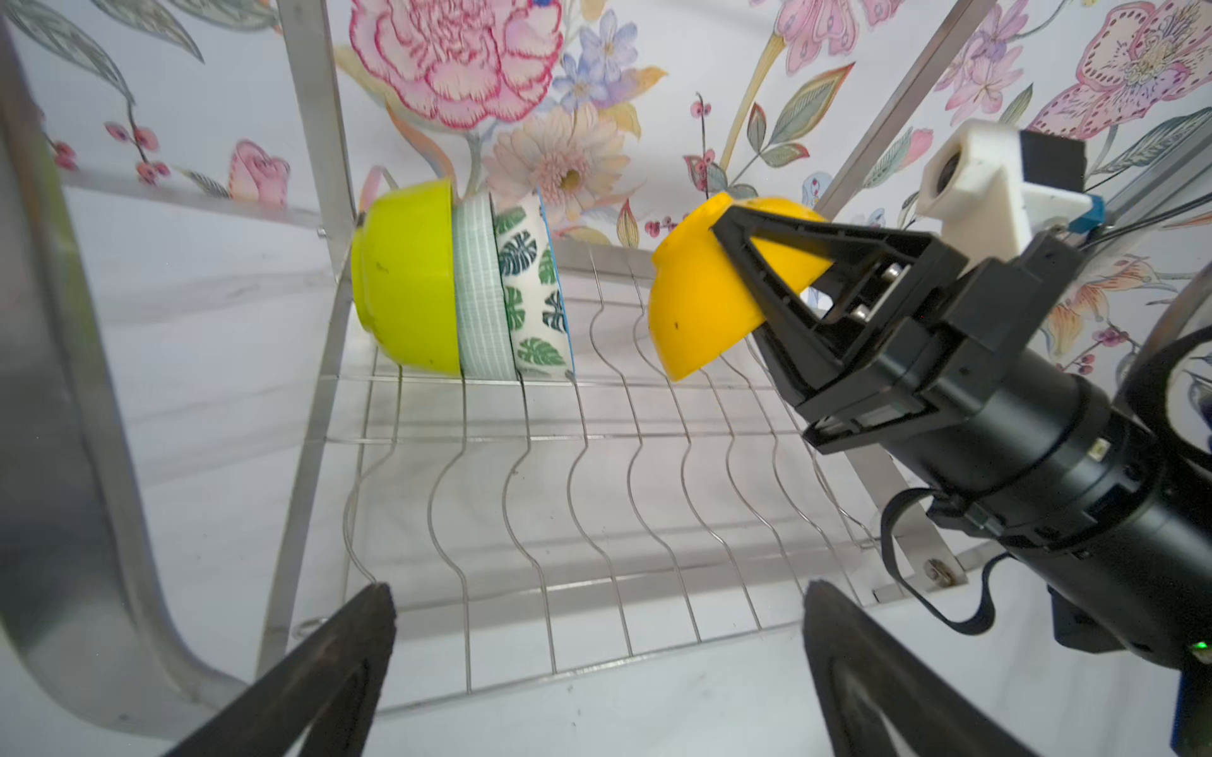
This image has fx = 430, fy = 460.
Q1. the green-leaf bowl how wide
Round it. Tell me briefly. If something is missing from the image, reply 'NOT_FOUND'.
A1. The green-leaf bowl: about 3 cm.

Q2. At which pixel can you see the lime-yellow bowl, and how far away, in centimeters? If something is missing from the image, reply 'NOT_FOUND'.
A2. (405, 282), 21 cm

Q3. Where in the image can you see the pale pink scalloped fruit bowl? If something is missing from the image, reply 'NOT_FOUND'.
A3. NOT_FOUND

Q4. Where in the image do you see the pale aqua bowl, and how far from the camera (in centimeters)? If something is missing from the image, reply 'NOT_FOUND'.
A4. (481, 288), 22 cm

